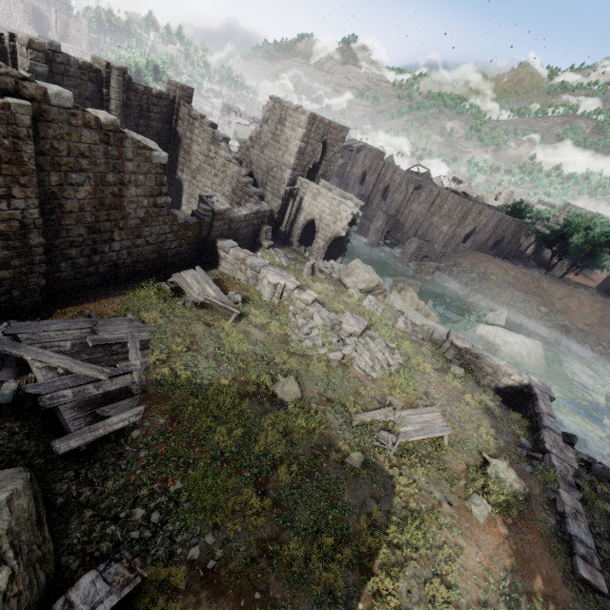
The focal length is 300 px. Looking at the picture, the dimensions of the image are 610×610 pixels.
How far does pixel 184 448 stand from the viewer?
847cm

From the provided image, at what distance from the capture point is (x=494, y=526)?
9227 mm

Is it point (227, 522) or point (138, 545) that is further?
point (227, 522)

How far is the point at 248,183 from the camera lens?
2122 centimetres

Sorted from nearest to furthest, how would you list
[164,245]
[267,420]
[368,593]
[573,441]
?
[368,593], [267,420], [164,245], [573,441]

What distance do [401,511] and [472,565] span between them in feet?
6.92

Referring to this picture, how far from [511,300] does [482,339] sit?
14074 mm

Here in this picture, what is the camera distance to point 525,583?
809 centimetres

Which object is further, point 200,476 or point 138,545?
point 200,476

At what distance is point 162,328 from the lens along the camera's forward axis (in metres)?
12.3

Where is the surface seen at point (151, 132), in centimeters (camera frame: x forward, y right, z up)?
(2136, -1078, 1205)

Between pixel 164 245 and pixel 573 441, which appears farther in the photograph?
pixel 573 441

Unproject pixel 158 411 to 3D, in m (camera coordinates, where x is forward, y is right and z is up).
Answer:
(9.20, -4.41, -3.20)

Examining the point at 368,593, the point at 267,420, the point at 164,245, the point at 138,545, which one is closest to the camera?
the point at 138,545

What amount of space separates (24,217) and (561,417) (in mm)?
33269

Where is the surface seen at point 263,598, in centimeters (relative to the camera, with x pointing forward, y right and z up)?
(632, -86, -607)

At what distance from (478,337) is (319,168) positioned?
21366 millimetres

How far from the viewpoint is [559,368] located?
29453 mm

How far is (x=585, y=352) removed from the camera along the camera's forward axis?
32375 millimetres

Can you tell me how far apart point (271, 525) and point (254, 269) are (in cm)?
1206

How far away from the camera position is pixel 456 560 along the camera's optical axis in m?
8.02

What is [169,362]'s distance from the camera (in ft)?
35.9

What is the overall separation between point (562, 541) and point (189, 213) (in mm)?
27197
